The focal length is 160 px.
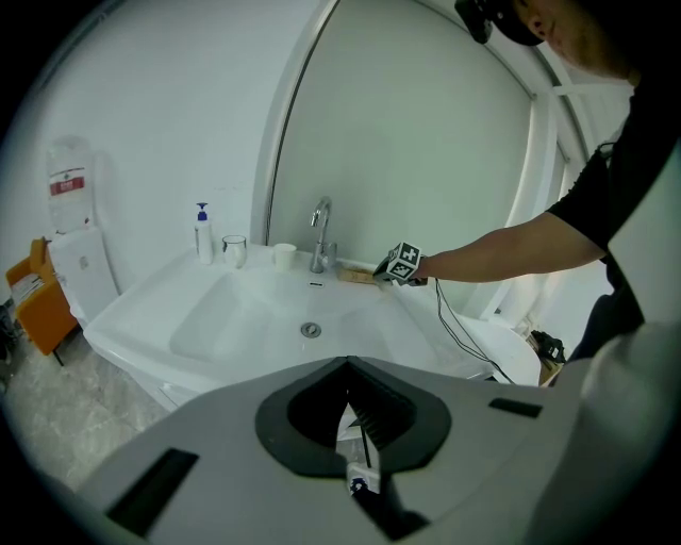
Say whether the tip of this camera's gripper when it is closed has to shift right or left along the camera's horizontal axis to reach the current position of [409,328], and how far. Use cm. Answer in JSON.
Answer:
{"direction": "right", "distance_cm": 20.0}

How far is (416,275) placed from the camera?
0.451 m

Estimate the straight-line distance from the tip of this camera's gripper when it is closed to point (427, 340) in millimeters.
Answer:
394

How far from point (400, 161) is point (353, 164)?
22.5 centimetres

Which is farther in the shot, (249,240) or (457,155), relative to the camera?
(457,155)

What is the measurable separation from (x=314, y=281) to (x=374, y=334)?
0.914ft

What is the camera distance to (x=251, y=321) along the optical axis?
44.7 cm

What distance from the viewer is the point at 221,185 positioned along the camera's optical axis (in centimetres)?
43.7

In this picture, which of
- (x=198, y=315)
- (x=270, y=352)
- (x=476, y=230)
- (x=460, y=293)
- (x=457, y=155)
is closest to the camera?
(x=198, y=315)

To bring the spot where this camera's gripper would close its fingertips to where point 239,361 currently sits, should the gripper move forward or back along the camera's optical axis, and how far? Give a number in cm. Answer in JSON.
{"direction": "forward", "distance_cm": 21.6}

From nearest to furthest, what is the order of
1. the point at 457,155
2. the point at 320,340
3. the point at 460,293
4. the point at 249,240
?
the point at 320,340, the point at 249,240, the point at 457,155, the point at 460,293

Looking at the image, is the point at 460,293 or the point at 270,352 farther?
the point at 460,293

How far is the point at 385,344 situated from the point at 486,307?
1.127 m

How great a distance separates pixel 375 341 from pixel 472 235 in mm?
963

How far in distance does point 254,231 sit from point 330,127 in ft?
1.750

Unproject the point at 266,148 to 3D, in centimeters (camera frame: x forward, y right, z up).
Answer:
(46.2, -27.7, 46.0)

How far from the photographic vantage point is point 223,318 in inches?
15.05

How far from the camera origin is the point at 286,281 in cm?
52.5

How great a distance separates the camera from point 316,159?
58.4 cm

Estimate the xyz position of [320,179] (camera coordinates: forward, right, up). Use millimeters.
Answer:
(626, -95, 410)

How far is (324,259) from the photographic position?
519mm

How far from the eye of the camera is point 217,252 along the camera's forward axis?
0.504 m

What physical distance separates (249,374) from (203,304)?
0.204 m

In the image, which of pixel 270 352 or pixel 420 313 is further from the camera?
pixel 420 313

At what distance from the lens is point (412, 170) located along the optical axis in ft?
2.157

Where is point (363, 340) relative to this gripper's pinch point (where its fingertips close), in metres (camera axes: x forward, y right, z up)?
(0.406, 0.060, -0.166)

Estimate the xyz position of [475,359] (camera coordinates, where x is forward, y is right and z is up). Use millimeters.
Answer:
(337, 362, -231)
